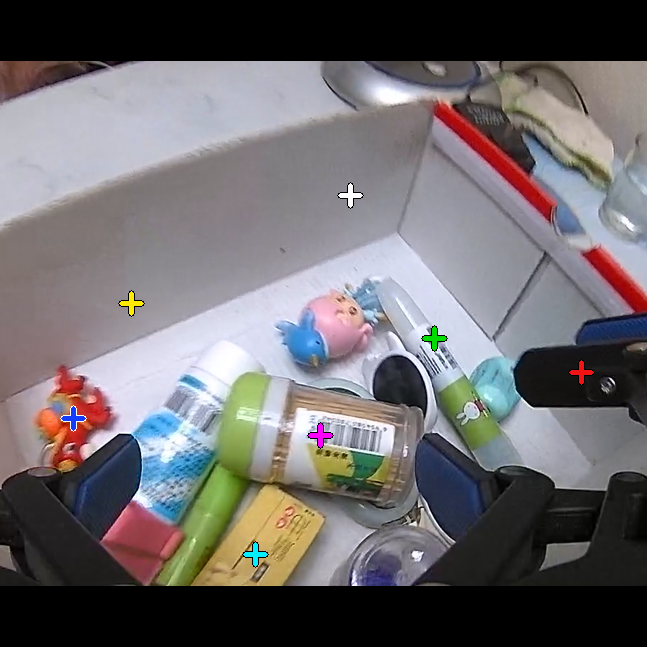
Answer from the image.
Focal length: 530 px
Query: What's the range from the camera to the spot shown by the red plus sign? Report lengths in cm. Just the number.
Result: 14.7
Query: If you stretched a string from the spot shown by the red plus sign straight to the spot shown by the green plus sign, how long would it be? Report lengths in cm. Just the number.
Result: 12.7
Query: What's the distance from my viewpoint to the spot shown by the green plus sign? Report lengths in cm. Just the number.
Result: 27.2
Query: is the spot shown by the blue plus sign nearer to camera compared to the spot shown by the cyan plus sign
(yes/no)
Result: no
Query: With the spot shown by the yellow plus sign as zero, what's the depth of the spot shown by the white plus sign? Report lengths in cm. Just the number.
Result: 4.0
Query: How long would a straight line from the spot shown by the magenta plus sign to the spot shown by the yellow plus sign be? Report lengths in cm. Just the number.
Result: 12.3
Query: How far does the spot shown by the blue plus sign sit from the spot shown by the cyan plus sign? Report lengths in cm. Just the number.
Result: 11.2
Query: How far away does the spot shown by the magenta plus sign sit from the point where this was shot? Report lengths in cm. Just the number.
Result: 20.5
